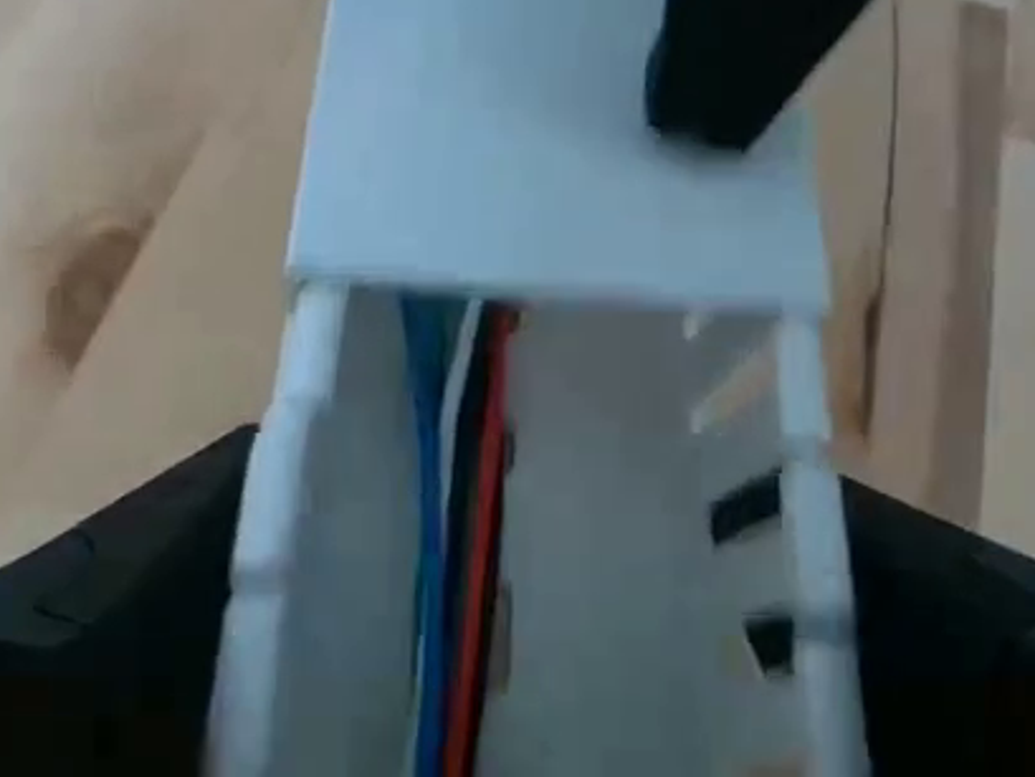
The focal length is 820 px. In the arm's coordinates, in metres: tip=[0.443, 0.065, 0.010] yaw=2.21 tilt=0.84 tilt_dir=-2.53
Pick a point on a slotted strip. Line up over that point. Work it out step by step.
Slotted strip: at (611, 537)
Spot straight below the gripper: (497, 481)
Gap right in the image: about 0.015 m
Gap up in the image: about -0.009 m
Image right, in the arm's axes = (cos(yaw), sin(yaw)) = (cos(2.21), sin(2.21)) = (-0.597, 0.803)
Image up, in the arm's axes = (-sin(yaw), cos(yaw)) = (-0.803, -0.597)
Move = gap right * image right + gap up * image up = 0.015 * (-0.597, 0.803) + (-0.009) * (-0.803, -0.597) = (-0.002, 0.017) m
Goal = tip + move = (0.443, 0.065) + (-0.002, 0.017) = (0.441, 0.082) m
Length of the move = sqrt((-0.002)^2 + 0.017^2) = 0.017 m
Lined up before moving (within 0.02 m)? 0.017 < 0.02, so yes
